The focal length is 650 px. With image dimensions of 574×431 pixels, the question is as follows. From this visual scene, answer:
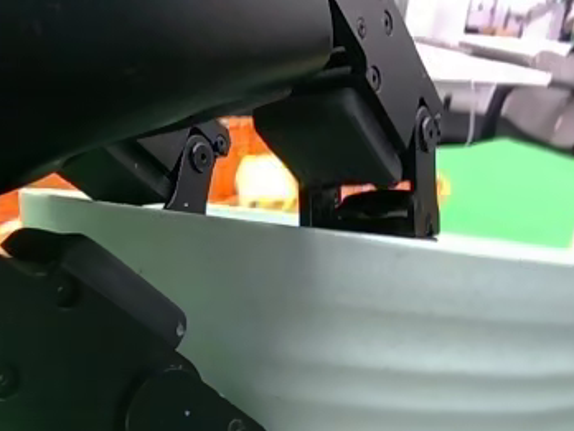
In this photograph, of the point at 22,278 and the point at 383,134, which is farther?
the point at 383,134

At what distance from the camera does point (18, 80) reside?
0.070 metres

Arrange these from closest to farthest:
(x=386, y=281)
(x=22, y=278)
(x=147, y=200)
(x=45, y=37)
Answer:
(x=45, y=37) < (x=22, y=278) < (x=386, y=281) < (x=147, y=200)

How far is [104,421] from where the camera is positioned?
10.3 centimetres

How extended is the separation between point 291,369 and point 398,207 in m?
0.049

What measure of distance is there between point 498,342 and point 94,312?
0.091m

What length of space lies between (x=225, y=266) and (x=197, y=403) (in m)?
0.035

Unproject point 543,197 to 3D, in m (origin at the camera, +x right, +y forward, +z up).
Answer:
(0.274, 0.672, 0.020)

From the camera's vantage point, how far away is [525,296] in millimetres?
145

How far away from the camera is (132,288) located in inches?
4.36

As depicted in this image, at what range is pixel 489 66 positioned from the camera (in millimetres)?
1497

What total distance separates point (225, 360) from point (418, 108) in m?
0.074

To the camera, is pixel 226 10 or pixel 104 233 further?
pixel 104 233

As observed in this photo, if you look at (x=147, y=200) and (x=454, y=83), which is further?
(x=454, y=83)

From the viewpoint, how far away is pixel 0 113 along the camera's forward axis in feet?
0.229

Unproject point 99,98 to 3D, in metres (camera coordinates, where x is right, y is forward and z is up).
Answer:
(-0.021, 0.076, 0.013)

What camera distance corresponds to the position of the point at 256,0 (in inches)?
3.53

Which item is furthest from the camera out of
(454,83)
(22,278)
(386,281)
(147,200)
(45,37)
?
(454,83)

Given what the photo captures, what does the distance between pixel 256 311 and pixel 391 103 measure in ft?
0.177

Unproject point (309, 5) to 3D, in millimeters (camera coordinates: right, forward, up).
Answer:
(3, 98, 31)

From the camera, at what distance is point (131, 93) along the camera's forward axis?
78mm

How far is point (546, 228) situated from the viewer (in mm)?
585
